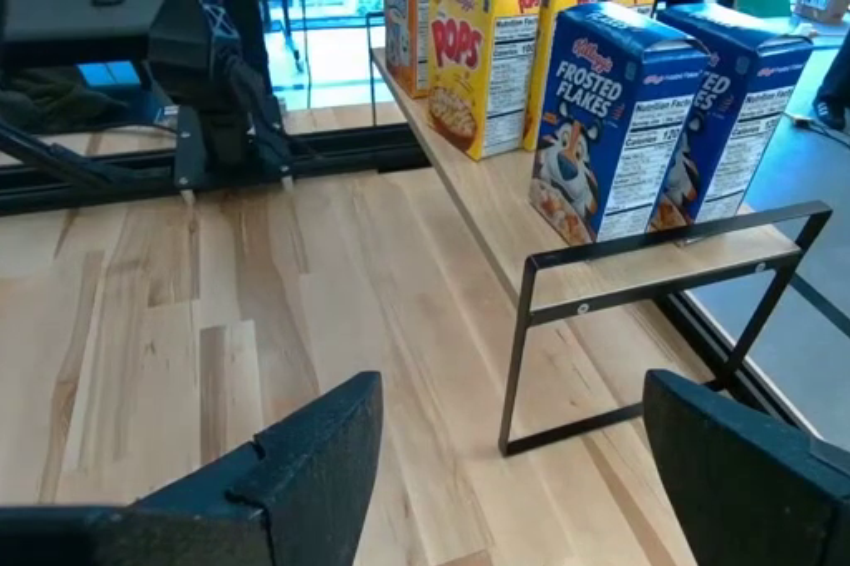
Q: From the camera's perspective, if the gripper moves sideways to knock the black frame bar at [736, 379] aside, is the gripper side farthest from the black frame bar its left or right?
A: left
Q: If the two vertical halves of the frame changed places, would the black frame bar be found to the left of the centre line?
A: yes
